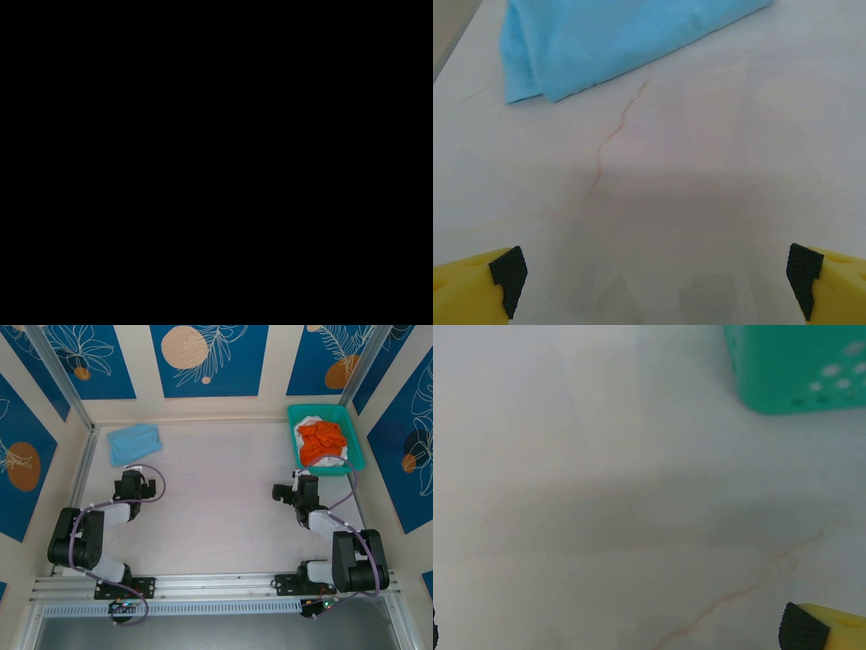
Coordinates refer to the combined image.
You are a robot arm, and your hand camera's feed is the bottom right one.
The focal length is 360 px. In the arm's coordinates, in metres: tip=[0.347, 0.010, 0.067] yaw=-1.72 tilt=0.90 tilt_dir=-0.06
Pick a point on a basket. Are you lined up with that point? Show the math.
Basket: at (812, 340)
Spot straight below the gripper: (621, 632)
Gap right in the image ≈ 0.073 m
Gap up in the image ≈ 0.092 m
Image right, in the arm's axes = (cos(yaw), sin(yaw)) = (cos(-1.72), sin(-1.72)) = (-0.149, -0.989)
Image up, in the arm's axes = (-sin(yaw), cos(yaw)) = (0.989, -0.149)
Move = gap right × image right + gap up × image up = 0.073 × (-0.149, -0.989) + 0.092 × (0.989, -0.149) = (0.080, -0.086) m
New position = tip + move = (0.347, 0.010) + (0.080, -0.086) = (0.427, -0.076) m
Distance to move = √(0.080² + (-0.086)²) = 0.117 m
Lined up (within 0.02 m)? 0.117 ≥ 0.02, so no
